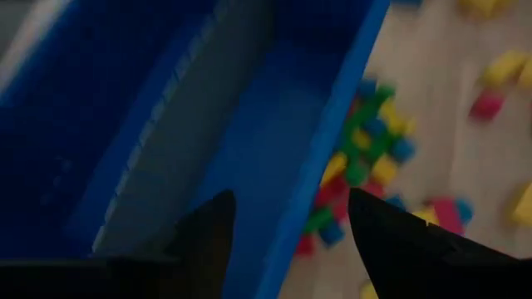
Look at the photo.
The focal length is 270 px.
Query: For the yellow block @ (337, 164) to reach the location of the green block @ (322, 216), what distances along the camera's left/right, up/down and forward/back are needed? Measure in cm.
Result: 2.7 cm left, 8.7 cm down, 0.9 cm back.
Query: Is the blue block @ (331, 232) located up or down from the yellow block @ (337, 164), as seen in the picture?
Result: Down.
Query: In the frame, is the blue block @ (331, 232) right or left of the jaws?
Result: Right.
